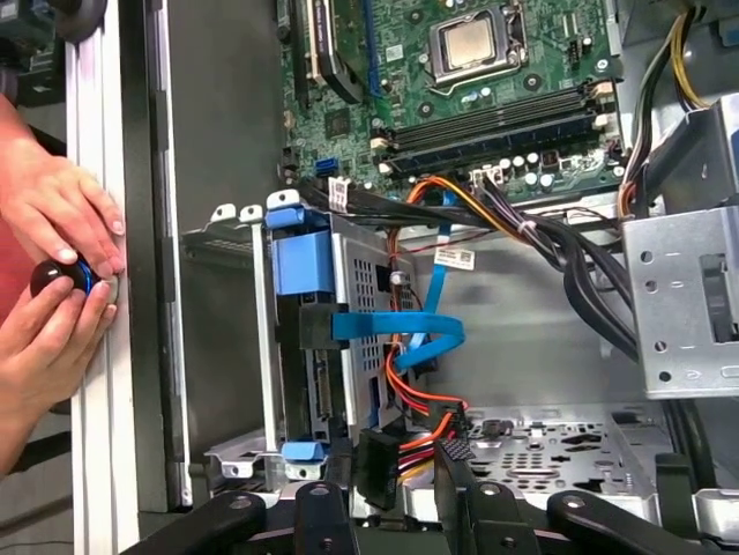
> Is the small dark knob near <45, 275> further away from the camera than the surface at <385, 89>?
Yep
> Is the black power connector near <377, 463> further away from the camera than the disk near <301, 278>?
Nope
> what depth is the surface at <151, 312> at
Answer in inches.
Close to 8.6in.
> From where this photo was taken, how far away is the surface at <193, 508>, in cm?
I'd say 21.0cm.
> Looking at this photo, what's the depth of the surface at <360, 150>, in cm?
It's 36.0cm away.
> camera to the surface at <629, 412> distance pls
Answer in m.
I'd say 0.297m.
